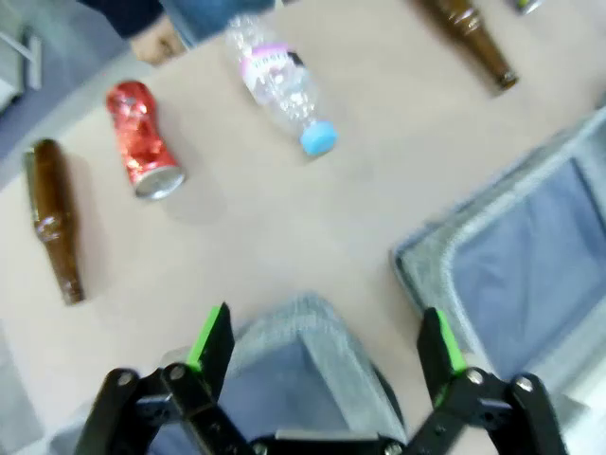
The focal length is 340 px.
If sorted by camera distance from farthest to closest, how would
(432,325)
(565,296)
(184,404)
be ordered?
(565,296) → (432,325) → (184,404)

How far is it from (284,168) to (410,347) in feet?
0.693

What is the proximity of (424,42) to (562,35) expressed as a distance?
266mm

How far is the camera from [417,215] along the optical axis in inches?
12.61

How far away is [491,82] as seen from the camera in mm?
339

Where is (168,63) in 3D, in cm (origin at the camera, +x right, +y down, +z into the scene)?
(-16.5, -20.7, 36.4)

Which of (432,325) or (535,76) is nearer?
(432,325)

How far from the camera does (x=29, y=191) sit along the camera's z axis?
305 mm

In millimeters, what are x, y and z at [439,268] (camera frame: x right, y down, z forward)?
(85, 22, 201)

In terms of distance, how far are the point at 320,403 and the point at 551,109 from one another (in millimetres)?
432

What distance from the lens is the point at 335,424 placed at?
281 millimetres

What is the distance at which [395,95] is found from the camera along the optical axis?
1.119 feet

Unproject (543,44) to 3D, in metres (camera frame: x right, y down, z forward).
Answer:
(0.344, -0.269, 0.349)

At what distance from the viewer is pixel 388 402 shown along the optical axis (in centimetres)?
18.6

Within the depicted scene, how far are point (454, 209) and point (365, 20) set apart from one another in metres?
0.252

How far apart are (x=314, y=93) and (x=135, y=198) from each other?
21.9 cm

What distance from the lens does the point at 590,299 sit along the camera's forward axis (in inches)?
11.42

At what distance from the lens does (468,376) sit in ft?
0.300

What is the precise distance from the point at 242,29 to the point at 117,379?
13.80 inches

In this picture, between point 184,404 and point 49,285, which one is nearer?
point 184,404

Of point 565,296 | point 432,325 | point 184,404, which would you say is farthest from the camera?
point 565,296

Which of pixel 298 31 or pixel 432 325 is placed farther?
pixel 298 31

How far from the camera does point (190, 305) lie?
31.8 cm
